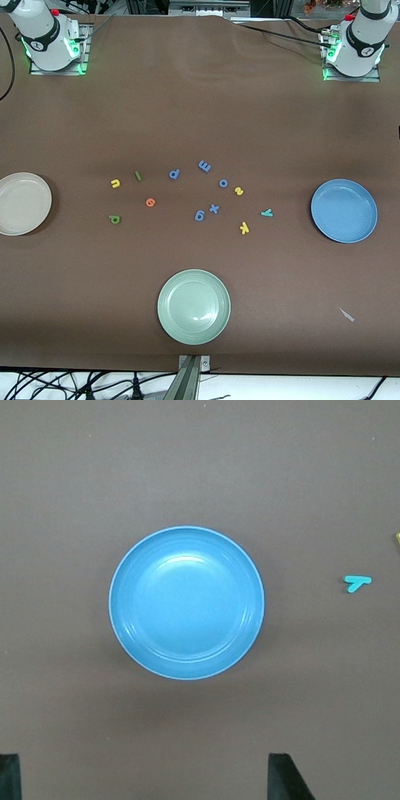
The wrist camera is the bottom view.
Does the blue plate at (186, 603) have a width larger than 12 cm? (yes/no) Yes.
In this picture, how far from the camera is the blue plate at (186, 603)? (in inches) Close to 21.7 in.
